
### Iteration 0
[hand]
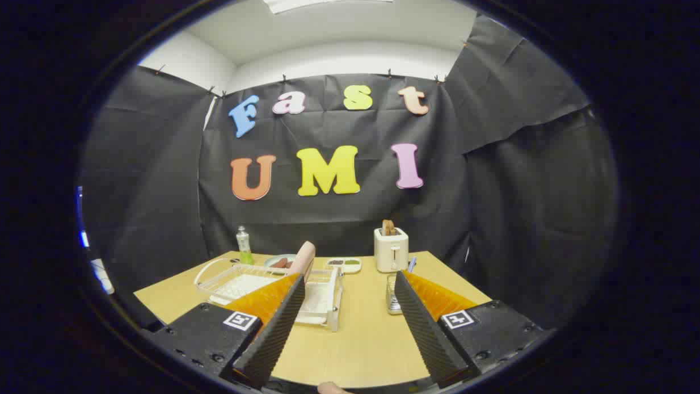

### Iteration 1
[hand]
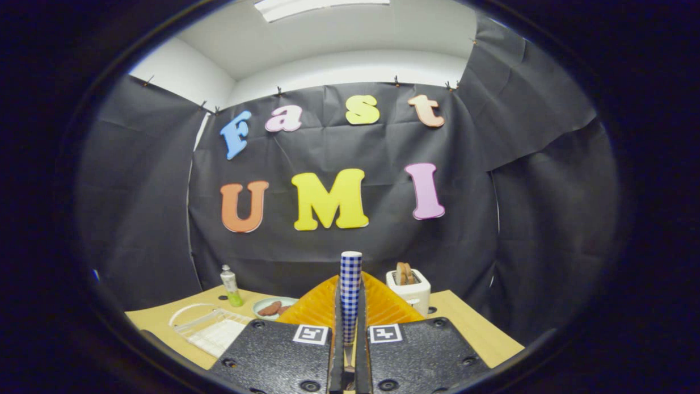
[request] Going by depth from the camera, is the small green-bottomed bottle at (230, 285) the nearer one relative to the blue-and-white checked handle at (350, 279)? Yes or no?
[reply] No
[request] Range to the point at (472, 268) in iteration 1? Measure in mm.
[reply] 732
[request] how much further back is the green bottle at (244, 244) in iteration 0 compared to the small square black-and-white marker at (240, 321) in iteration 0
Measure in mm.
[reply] 665
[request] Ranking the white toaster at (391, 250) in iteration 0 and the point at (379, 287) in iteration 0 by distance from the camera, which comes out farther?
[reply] white toaster at (391, 250) in iteration 0
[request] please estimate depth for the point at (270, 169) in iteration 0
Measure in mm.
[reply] 1016
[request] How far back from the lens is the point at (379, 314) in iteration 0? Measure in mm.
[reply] 372
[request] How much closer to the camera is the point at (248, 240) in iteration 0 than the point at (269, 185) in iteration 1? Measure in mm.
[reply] 136
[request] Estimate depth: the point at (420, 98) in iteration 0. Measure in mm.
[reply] 1041
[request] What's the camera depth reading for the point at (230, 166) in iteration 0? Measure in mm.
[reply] 1002
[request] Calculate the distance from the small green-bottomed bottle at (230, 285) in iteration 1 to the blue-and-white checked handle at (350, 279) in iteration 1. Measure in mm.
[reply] 713
